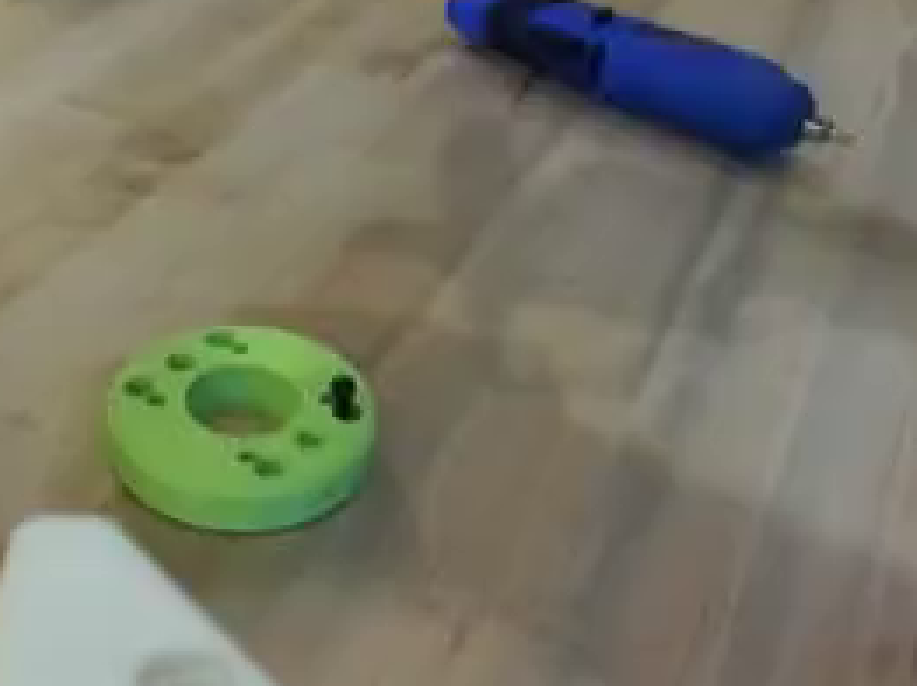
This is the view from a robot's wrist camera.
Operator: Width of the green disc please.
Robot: 0.085 metres
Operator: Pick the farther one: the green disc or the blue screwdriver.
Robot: the blue screwdriver
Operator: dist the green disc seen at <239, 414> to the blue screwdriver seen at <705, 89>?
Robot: 0.317 metres
